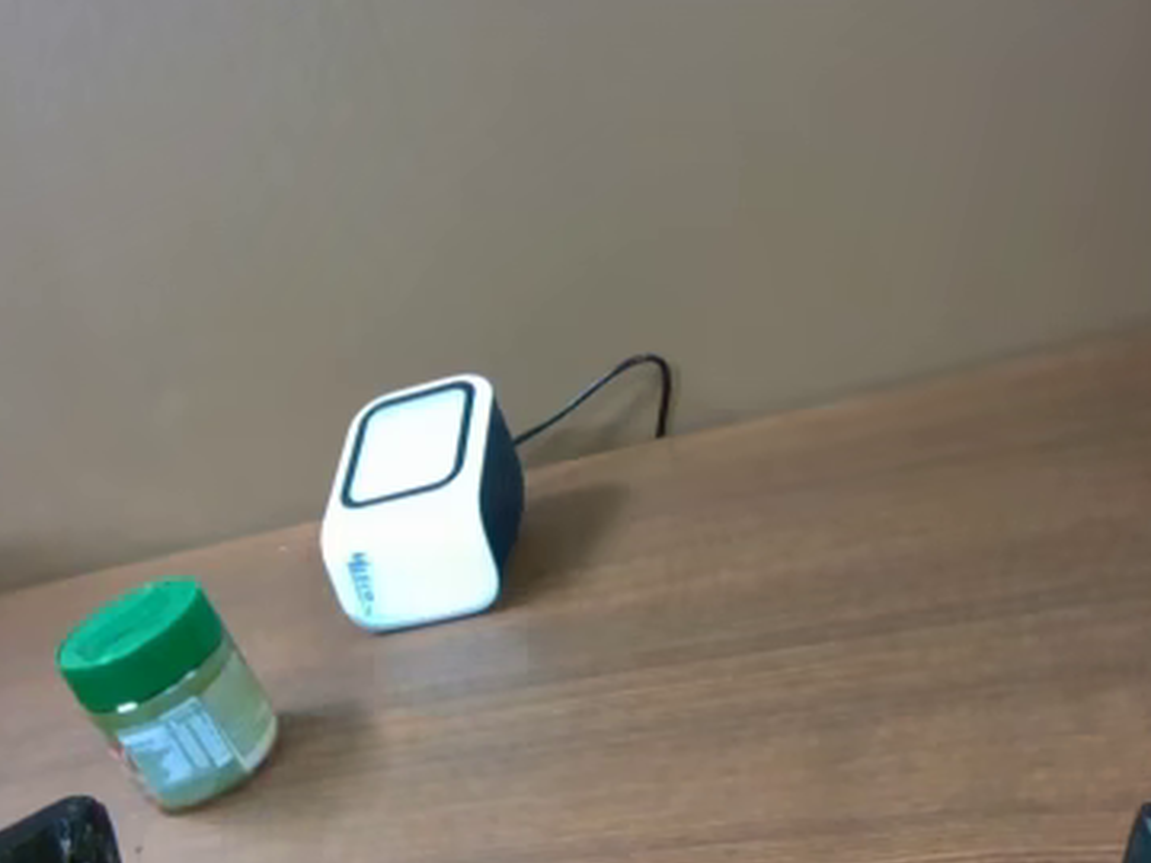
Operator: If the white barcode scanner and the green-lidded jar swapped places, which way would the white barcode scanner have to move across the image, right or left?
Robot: left
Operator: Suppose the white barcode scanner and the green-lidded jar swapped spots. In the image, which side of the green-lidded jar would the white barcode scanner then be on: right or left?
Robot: left
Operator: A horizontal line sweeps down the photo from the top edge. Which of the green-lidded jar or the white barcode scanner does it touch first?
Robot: the white barcode scanner
